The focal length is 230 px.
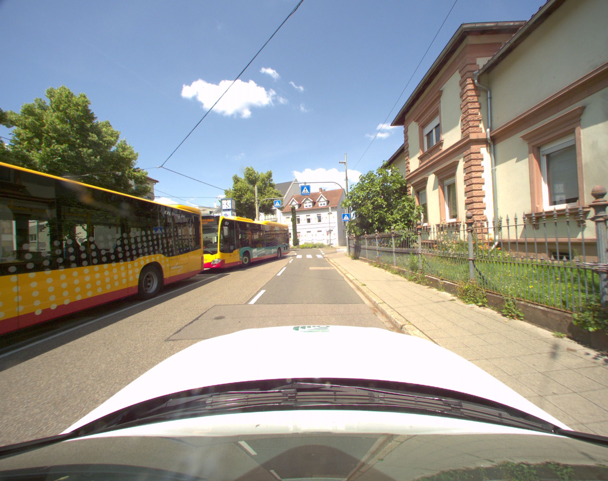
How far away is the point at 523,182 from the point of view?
24.7 feet

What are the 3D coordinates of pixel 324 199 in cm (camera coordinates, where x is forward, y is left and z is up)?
(4954, -355, 861)

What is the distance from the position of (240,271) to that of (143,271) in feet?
19.1

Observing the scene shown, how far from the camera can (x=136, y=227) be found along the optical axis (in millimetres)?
9132

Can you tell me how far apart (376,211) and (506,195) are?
5967mm

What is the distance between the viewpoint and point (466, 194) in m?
9.04

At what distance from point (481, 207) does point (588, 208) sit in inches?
277

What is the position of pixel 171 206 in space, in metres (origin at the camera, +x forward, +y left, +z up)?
(7.68, 4.61, 1.09)

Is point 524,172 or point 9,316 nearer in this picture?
point 9,316

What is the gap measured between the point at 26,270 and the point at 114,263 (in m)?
1.59

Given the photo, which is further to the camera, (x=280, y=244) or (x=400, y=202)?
(x=280, y=244)

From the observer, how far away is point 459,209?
954 centimetres

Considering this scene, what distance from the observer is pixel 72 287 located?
4.30 metres

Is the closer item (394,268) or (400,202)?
(394,268)

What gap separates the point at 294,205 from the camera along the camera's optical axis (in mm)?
52497

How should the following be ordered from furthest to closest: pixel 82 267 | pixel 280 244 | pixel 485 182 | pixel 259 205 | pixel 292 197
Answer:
pixel 292 197
pixel 259 205
pixel 280 244
pixel 485 182
pixel 82 267

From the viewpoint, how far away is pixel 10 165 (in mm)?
3512

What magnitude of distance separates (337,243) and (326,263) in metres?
33.7

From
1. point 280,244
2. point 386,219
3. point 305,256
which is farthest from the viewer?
point 305,256

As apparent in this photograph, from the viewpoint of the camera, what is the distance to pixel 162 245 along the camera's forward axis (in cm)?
797

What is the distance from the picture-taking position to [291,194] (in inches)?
2267

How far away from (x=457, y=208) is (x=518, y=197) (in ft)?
6.84

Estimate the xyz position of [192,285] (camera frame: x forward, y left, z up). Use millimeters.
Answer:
(8139, 4123, -1646)
